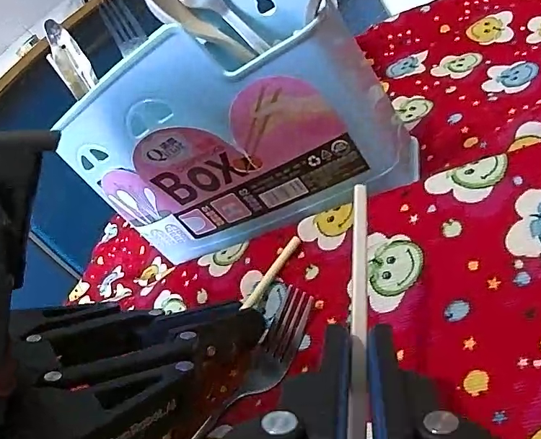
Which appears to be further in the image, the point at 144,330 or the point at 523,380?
the point at 144,330

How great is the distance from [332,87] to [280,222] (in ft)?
0.287

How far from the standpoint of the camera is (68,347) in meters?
0.180

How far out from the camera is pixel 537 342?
119 mm

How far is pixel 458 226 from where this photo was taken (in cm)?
16.9

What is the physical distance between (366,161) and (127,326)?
0.142 m

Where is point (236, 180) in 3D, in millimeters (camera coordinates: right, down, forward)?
(-18, -21, 235)

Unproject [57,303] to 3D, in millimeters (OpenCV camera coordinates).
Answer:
(-365, 137, 678)

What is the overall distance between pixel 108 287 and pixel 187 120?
0.241 m

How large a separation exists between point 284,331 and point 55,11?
1.299 m

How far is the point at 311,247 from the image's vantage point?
8.86 inches

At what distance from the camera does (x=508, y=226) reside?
0.154 meters

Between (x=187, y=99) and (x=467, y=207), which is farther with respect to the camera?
(x=187, y=99)

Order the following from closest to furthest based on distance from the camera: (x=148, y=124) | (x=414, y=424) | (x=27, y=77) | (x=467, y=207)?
(x=414, y=424), (x=467, y=207), (x=148, y=124), (x=27, y=77)

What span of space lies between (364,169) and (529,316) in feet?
0.375

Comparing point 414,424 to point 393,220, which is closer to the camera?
point 414,424

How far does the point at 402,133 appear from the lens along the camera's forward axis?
0.240 m

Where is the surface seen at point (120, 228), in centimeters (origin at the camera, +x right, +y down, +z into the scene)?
(-17.3, 1.0, 49.0)

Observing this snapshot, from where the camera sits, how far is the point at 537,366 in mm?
114

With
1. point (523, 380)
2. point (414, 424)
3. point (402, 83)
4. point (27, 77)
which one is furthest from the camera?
point (27, 77)

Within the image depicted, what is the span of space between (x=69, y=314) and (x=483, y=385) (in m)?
0.185

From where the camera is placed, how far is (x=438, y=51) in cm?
31.0

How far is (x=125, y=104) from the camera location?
216 mm
